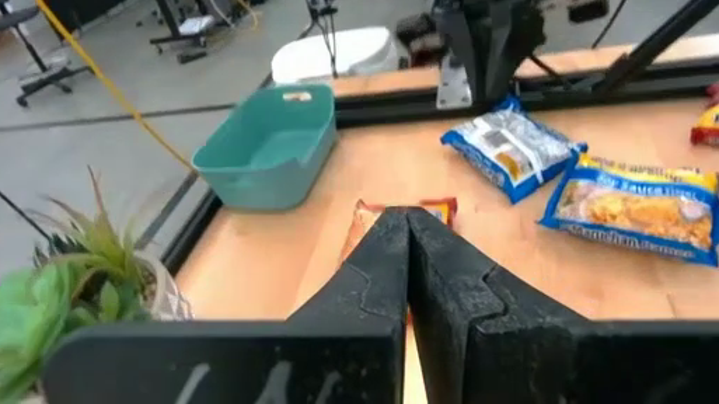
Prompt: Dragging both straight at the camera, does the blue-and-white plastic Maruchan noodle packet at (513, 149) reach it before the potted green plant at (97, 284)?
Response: no

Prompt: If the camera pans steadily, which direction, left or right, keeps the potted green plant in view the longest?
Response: left

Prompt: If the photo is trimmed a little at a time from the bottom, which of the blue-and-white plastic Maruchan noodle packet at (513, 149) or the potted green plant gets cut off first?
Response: the potted green plant

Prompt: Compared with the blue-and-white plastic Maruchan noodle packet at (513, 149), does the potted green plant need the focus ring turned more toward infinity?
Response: no

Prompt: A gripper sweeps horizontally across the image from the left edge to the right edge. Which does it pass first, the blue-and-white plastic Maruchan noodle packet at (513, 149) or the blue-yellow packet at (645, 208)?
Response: the blue-and-white plastic Maruchan noodle packet

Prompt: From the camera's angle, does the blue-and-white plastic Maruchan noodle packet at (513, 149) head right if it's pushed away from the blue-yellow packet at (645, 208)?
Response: no

